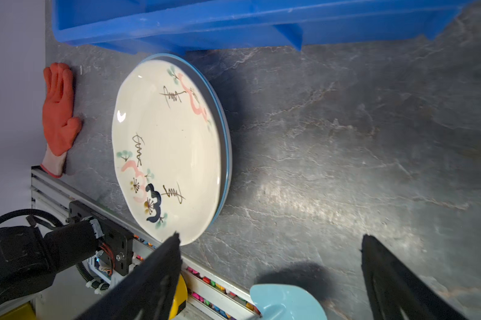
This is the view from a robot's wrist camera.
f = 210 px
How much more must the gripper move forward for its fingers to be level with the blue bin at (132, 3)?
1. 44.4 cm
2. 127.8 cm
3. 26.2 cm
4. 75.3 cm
3
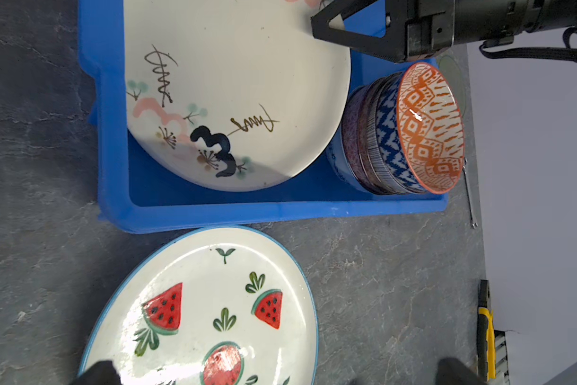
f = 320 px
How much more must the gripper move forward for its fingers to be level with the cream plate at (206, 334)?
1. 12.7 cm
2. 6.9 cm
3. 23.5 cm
1
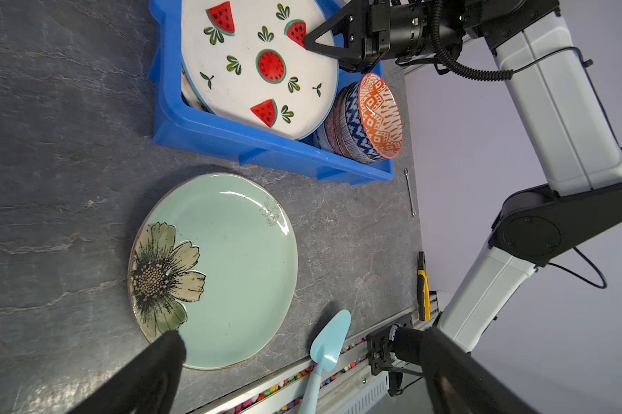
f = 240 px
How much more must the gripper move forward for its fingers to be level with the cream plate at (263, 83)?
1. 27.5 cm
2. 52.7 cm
1
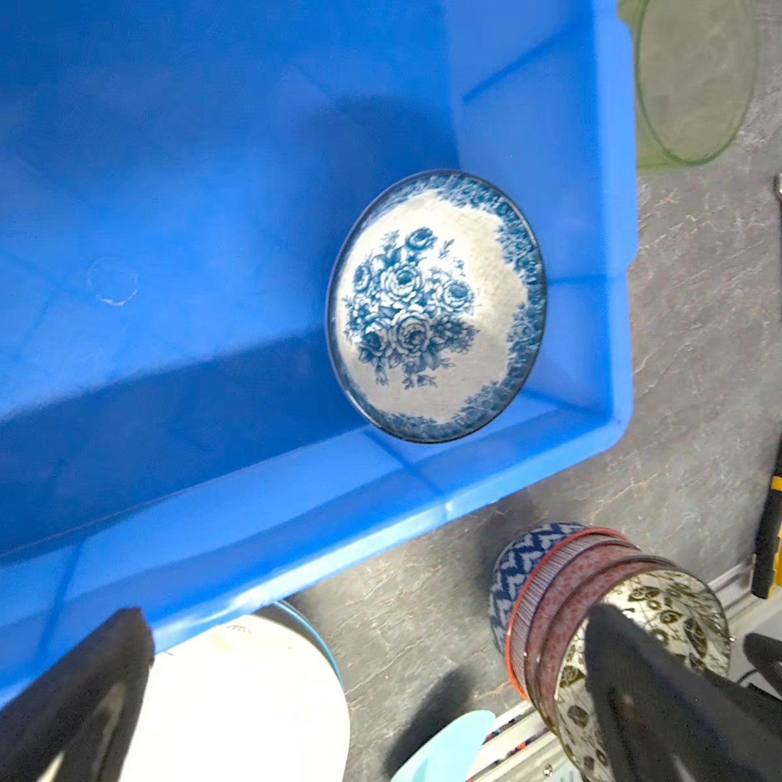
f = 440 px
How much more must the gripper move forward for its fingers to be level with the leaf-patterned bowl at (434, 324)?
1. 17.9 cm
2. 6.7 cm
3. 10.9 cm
1
